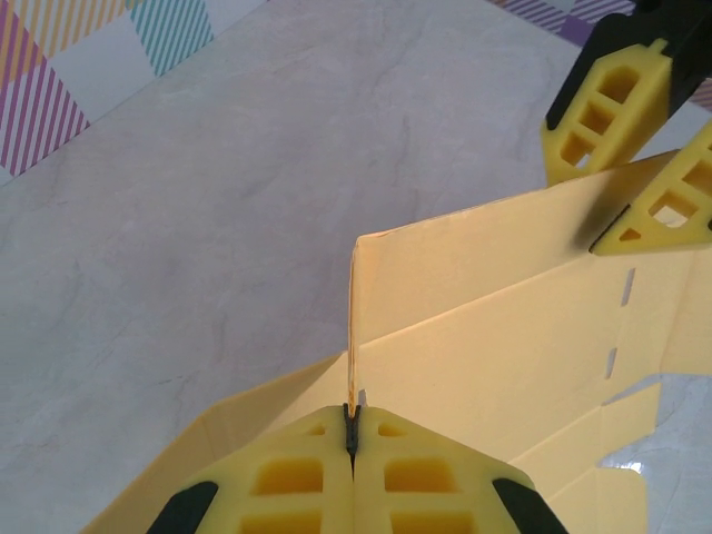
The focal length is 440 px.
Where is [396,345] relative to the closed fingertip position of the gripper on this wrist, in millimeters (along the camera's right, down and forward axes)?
(14, -11, 46)

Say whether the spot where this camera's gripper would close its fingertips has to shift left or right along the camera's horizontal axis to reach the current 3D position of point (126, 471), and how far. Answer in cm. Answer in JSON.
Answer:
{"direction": "left", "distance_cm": 16.2}

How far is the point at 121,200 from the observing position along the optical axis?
0.409 metres

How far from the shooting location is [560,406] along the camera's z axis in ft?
0.685

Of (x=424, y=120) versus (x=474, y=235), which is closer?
(x=474, y=235)

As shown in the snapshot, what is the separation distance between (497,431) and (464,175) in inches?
12.13

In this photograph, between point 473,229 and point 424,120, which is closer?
point 473,229

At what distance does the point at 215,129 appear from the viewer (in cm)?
45.2

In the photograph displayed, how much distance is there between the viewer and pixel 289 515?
0.183 feet

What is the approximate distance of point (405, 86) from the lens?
1.620ft

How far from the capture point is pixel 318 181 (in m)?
0.430

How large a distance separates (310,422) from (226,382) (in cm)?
28.3

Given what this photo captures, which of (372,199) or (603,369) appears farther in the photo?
(372,199)

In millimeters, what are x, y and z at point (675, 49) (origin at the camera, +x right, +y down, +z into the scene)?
(95, -64, 127)

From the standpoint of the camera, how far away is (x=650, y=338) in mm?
230

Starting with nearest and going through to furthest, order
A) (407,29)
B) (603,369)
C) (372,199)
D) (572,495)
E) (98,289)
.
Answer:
(603,369) < (572,495) < (98,289) < (372,199) < (407,29)

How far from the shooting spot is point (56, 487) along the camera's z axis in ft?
1.000

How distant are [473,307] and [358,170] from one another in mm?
310

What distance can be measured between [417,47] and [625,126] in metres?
0.444

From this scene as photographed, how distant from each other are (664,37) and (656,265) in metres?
0.117

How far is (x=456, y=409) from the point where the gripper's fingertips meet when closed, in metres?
0.086

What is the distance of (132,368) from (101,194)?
177 mm

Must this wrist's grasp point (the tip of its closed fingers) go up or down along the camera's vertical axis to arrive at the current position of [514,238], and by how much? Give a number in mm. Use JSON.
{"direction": "up", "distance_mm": 45}

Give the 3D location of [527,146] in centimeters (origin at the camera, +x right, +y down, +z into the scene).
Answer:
(19.0, -13.1, 46.4)

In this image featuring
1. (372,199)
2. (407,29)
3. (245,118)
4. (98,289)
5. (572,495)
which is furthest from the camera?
(407,29)

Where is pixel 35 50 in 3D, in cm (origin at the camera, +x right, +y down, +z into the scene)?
(-26.6, -18.4, 36.5)

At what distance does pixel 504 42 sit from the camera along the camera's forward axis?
0.536 metres
